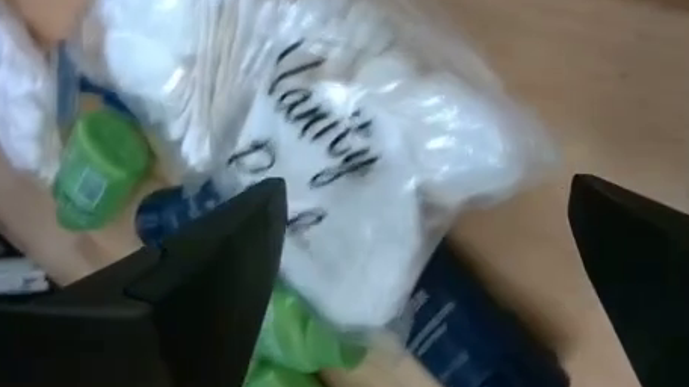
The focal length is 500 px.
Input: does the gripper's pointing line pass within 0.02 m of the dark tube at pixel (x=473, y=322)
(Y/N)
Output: N
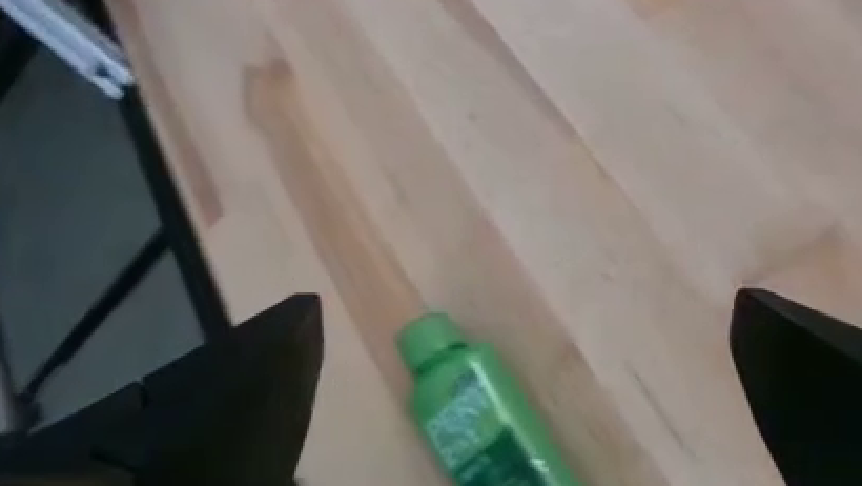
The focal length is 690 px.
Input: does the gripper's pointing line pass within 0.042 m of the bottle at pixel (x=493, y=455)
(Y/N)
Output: N
